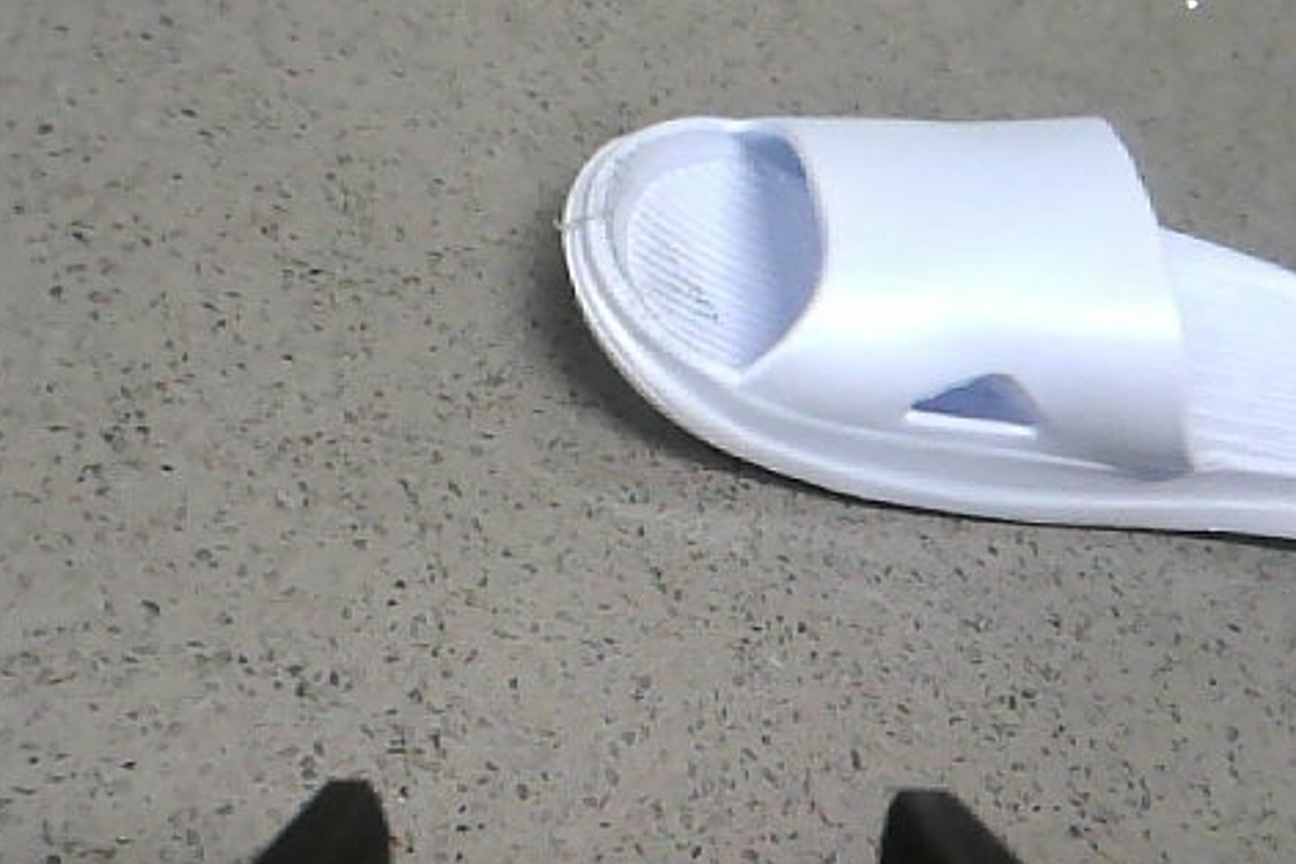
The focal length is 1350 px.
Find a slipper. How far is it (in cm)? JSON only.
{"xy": [953, 317], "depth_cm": 27.0}
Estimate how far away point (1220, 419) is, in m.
0.319
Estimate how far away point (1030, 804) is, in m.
0.275
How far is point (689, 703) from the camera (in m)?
0.259
